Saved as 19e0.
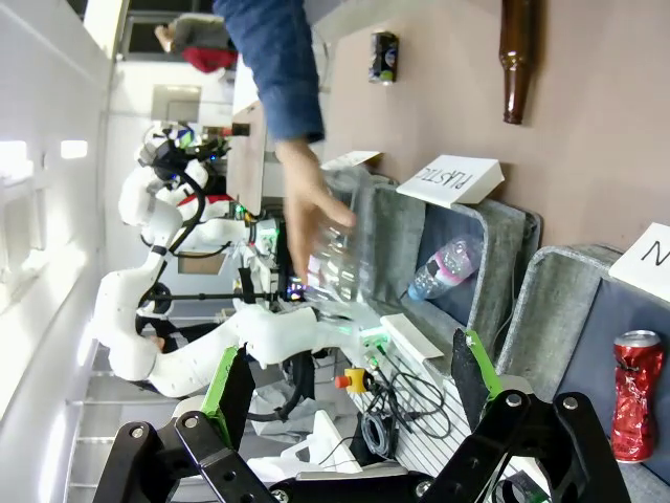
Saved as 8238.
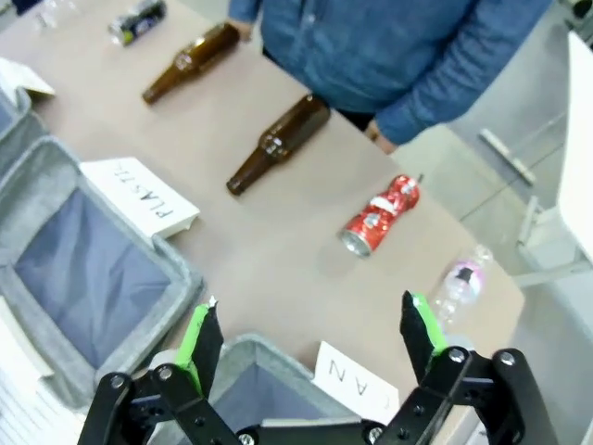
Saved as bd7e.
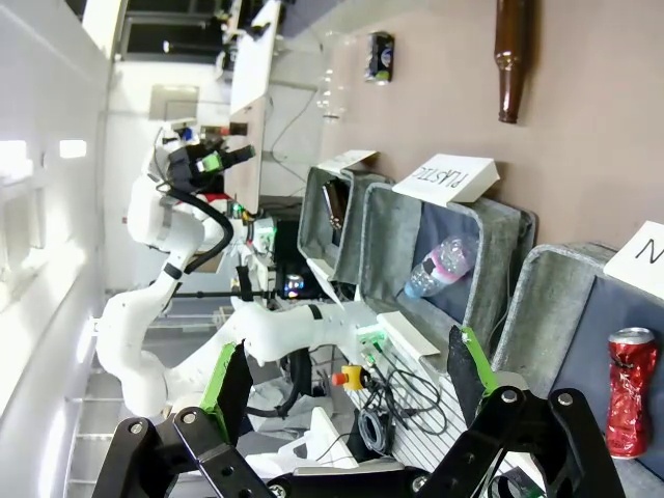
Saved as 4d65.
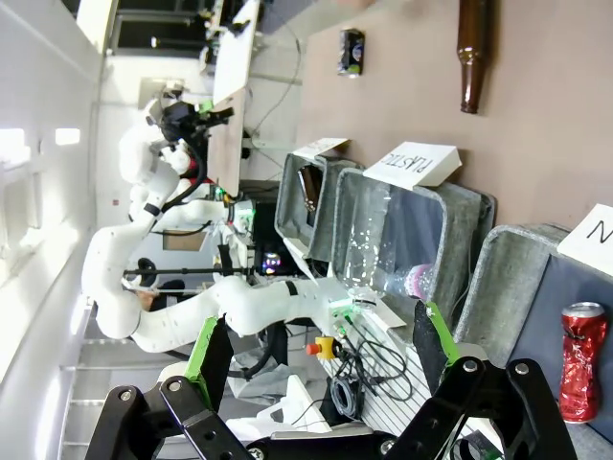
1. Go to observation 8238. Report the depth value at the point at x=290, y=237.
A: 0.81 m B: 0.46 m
B
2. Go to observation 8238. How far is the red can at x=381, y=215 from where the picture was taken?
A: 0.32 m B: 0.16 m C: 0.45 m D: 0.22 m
C
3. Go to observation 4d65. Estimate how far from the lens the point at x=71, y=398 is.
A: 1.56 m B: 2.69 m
B
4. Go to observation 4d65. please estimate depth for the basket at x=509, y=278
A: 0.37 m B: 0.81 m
A
